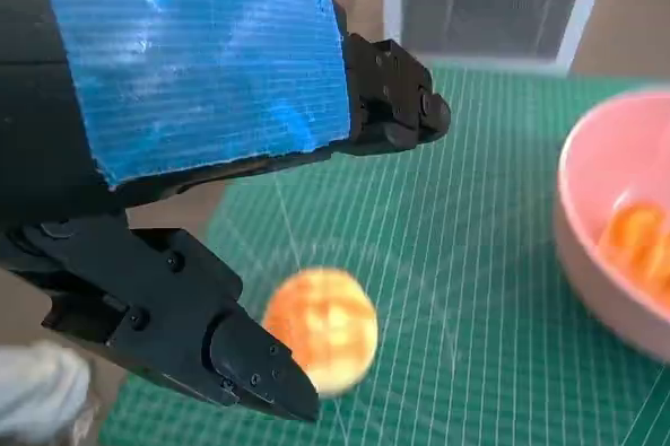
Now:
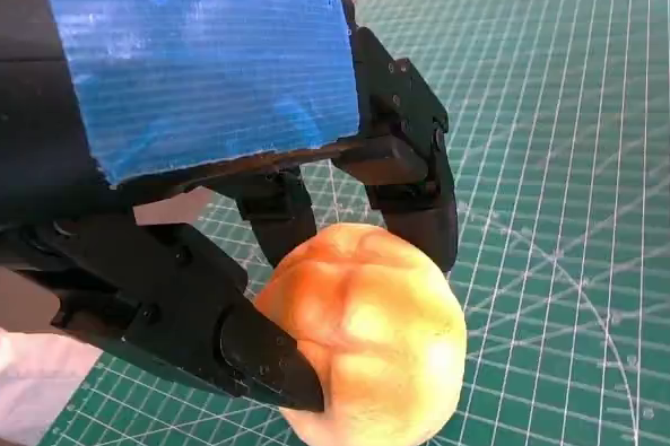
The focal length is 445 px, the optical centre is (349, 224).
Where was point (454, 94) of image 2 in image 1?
[364, 171]
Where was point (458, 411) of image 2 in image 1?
[373, 365]
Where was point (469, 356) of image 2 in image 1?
[378, 337]
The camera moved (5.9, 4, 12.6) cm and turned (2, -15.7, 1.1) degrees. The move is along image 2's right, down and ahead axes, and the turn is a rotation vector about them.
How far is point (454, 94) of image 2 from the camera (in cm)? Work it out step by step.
Match in image 1: (364, 171)
Lens distortion: small
With the camera's turn undone = (364, 171) rotated by (-2, 15.7, -1.1) degrees = (489, 183)
Parallax in y = 183 - 94 = 89 px
Pixels from centre = 183 - 224 = -41 px
Depth = (focal length * move down - pixels from centre * move ahead) / parallax = (445 * 4 - (-41) * 12.6) / 89 = (1780 - (-516.6)) / 89 = 2296.6 / 89 = 25.8 cm
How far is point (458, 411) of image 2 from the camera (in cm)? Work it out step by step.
Match in image 1: (373, 365)
Lens distortion: small
With the camera's turn undone = (373, 365) rotated by (-2, 15.7, -1.1) degrees = (505, 389)
Parallax in x = 505 - 458 = 47 px
Pixels from centre = 505 - 349 = 156 px
Depth = (focal length * move right - pixels from centre * move ahead) / parallax = (445 * 5.9 - 156 * 12.6) / 47 = (2625.5 - 1965.6) / 47 = 659.9 / 47 = 14.0 cm
